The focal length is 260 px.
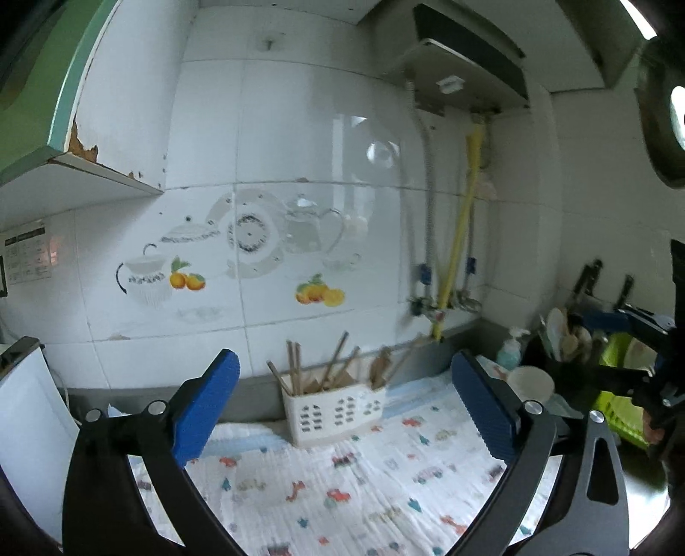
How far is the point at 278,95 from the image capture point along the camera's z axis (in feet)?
1.247

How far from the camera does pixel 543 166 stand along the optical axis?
491mm

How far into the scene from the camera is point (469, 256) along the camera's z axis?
0.599 metres

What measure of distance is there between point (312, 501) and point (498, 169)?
2.799 ft

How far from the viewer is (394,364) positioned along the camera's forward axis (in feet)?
1.922

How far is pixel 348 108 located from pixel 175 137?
323 millimetres

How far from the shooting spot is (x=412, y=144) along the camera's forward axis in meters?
0.515

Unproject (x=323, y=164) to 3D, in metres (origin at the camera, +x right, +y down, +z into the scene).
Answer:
(-0.039, -0.203, 0.446)

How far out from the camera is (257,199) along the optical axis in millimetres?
412

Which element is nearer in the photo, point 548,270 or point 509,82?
point 509,82

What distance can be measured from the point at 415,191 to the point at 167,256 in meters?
0.503

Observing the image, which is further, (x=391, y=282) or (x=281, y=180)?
(x=391, y=282)

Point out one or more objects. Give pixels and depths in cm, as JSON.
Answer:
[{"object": "white slotted holder", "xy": [338, 411], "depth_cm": 42.0}, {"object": "soft printed cloth", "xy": [364, 483], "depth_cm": 33.7}, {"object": "soap bottle", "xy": [510, 353], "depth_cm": 56.1}, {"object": "bowl", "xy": [530, 383], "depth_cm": 49.1}, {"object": "tiled wall", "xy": [300, 128], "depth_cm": 41.3}]

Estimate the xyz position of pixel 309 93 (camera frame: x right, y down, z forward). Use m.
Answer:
(-0.066, -0.341, 0.401)

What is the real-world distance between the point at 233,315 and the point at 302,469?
30.3 cm

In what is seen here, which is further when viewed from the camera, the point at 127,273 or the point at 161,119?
the point at 127,273

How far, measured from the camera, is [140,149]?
0.208 metres

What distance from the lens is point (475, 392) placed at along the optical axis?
0.085 meters
